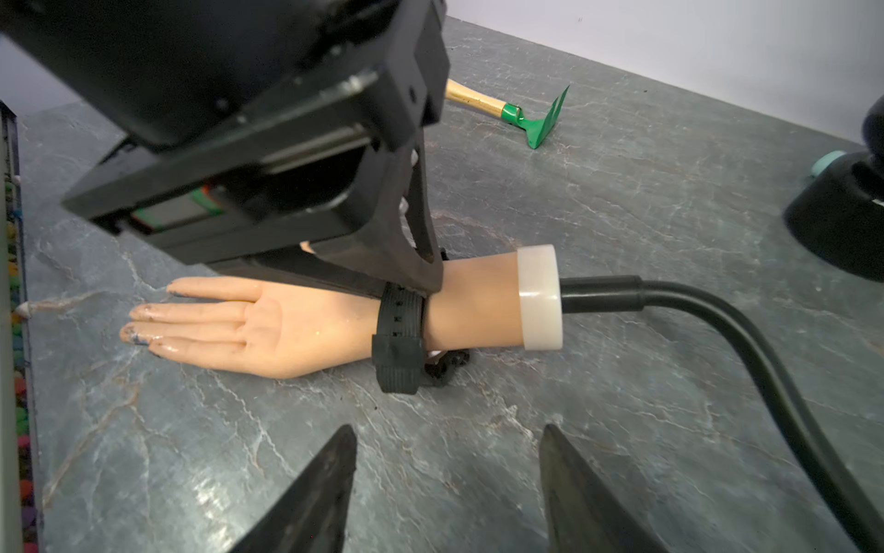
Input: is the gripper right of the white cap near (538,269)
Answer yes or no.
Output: no
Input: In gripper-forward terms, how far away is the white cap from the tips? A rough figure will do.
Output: 62 mm
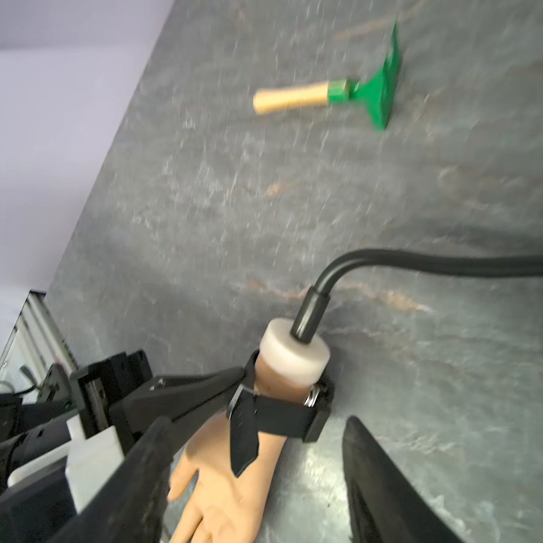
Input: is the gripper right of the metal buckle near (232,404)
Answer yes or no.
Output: yes
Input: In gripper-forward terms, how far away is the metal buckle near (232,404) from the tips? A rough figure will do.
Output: 70 mm
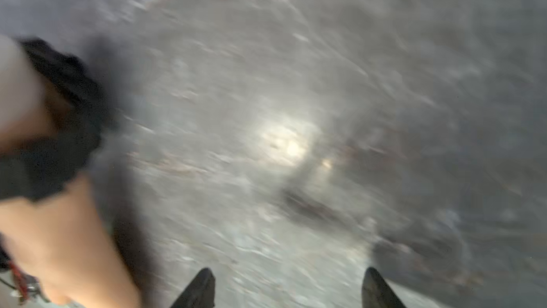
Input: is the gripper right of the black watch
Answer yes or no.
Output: yes
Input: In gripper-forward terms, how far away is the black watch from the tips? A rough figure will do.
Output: 23 mm
